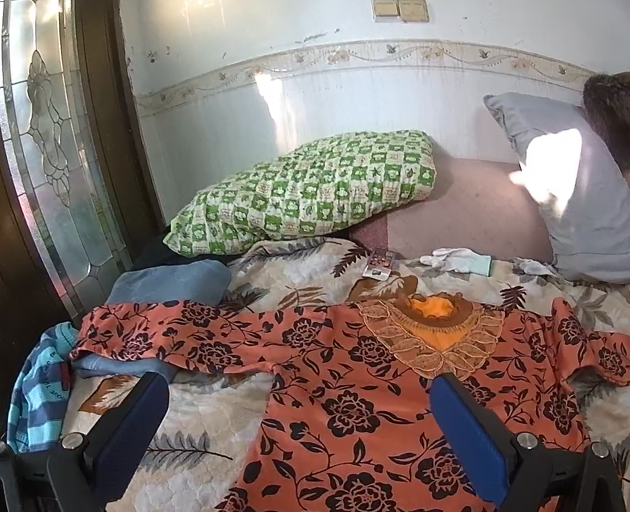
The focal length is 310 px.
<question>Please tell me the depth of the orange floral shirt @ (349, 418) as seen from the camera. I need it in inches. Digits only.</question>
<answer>13.8</answer>
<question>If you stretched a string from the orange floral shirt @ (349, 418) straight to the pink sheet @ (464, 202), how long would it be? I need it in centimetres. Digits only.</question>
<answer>57.9</answer>
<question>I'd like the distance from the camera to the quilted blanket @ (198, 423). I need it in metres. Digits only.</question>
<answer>0.351</answer>
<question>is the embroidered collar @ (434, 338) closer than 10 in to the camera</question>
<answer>nope</answer>
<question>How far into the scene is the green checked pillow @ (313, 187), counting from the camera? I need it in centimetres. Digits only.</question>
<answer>69.2</answer>
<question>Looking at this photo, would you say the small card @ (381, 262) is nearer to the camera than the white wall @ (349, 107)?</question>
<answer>yep</answer>
